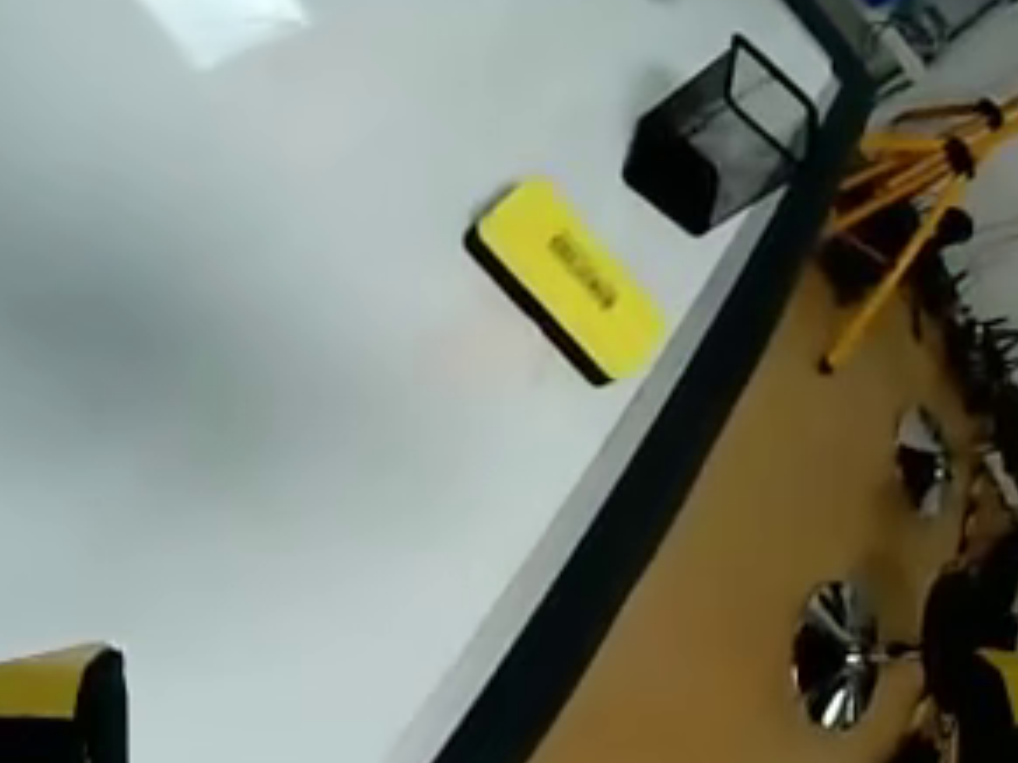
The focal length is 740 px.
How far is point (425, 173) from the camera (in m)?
0.374
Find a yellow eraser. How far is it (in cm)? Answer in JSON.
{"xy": [536, 250], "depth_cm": 36.4}
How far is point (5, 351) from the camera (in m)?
0.229
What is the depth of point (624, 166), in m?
0.466
